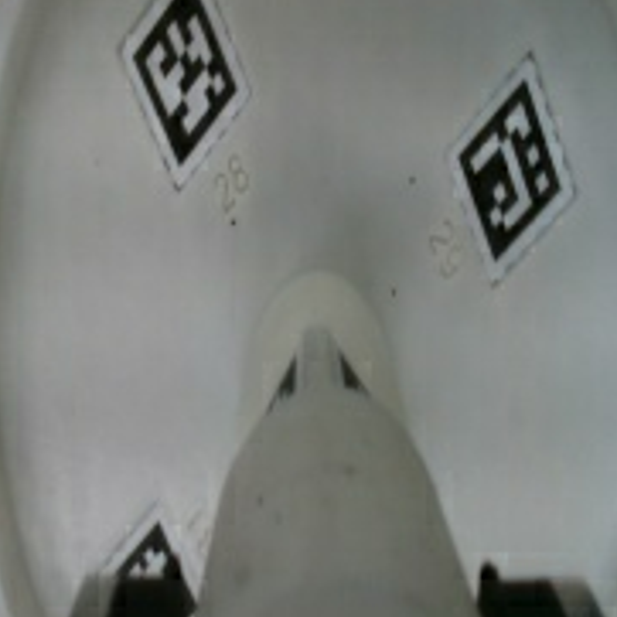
What's the camera's distance to the point at (492, 380), in cm? Return JSON.
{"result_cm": 15.4}
Taking 40 centimeters as the threshold, is the point at (52, 298) beyond it from the camera? Return JSON.
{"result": false}
How far is the point at (615, 83) from where the picture was taken, in cm? Return JSON.
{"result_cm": 14.3}
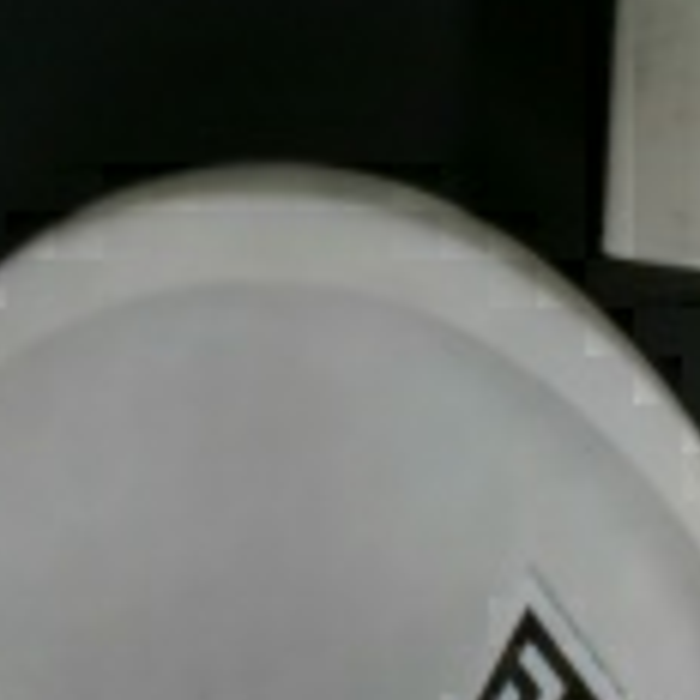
What's the camera's distance to the point at (467, 389), in cm? Return JSON.
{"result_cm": 13.8}
Taking 8.6 centimeters as the threshold, is the point at (340, 642) beyond it from the camera? Return JSON.
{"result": true}
How far is the point at (696, 552) from where the picture was taken, in cm? Return JSON.
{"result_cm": 13.8}
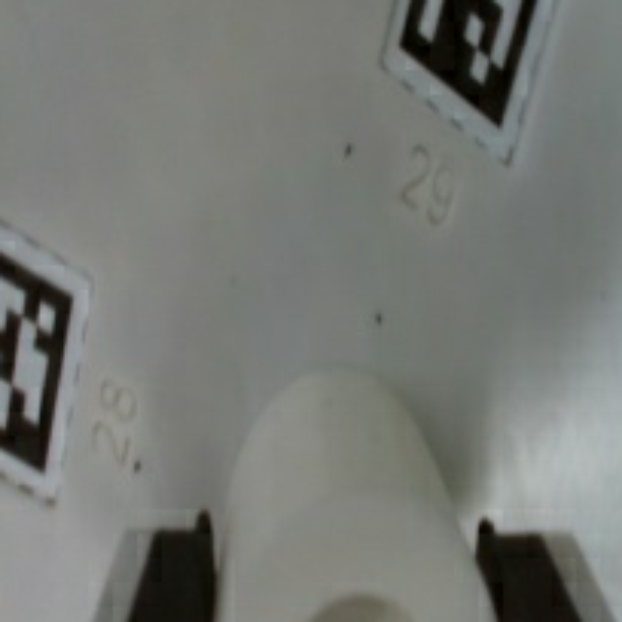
What's the camera's distance to the point at (449, 471), in cm? Return JSON.
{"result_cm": 9.8}
Taking 20 centimeters as the threshold, is the point at (172, 160) beyond it from the camera? Return JSON.
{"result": false}
How far is the point at (205, 312) from where the picture was taken, in cm? Return JSON.
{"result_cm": 9.2}
